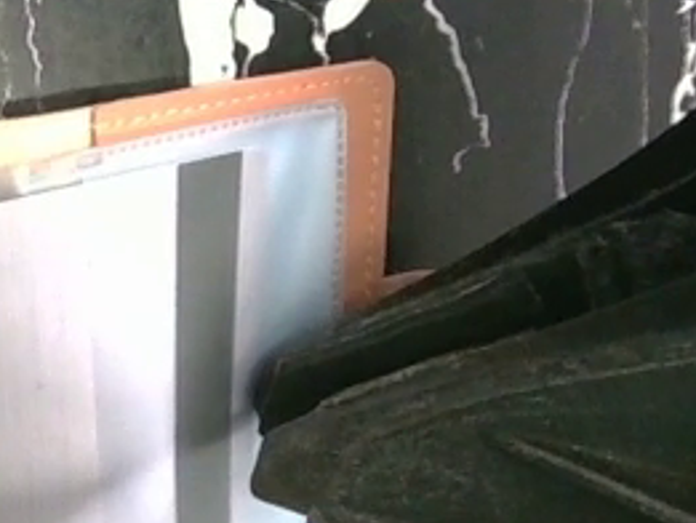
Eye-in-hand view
Prompt: Which one is closer up, point [46, 209] or point [478, 273]? Reply in plain English.
Response: Point [46, 209] is in front.

Prompt: Quick one: point [617, 321] nearer the lens than point [396, 262]? Write 1 for yes and 0 for no.
Response: 1

Prompt: quick q: point [470, 364] under 0.1 m from the cam? Write 1 for yes and 0 for no.
Response: 0

Prompt: How far is point [470, 364] to point [478, 273]? Reply in plain English.
Response: About 0.025 m, straight-line.

